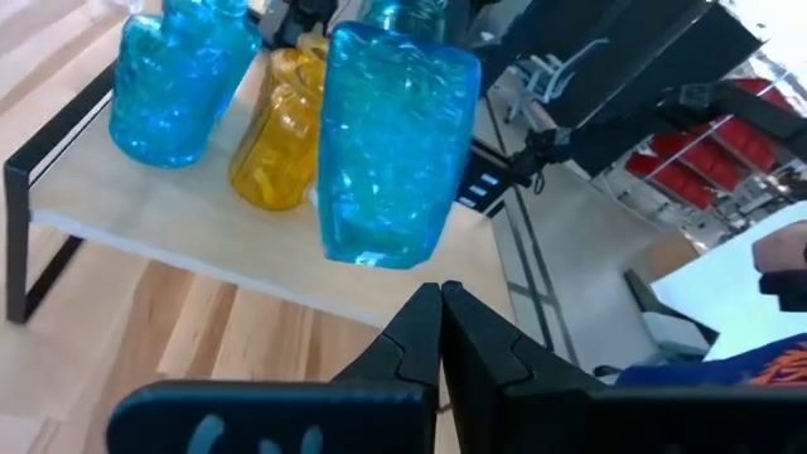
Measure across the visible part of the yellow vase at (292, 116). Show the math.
Real span ~ 15.1 cm
Edges: (259, 206), (321, 38)
Span in the image = sqrt((321 - 259)**2 + (206 - 38)**2) = 179 px
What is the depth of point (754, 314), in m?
2.810
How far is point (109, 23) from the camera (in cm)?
57.1
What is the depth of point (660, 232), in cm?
439.3
